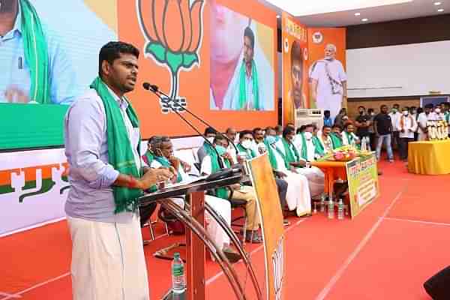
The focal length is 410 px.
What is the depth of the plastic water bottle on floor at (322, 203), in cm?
546.9
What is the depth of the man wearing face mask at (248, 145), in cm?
536.7
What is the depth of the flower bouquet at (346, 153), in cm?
528.1
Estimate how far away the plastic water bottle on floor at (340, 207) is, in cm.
499.6
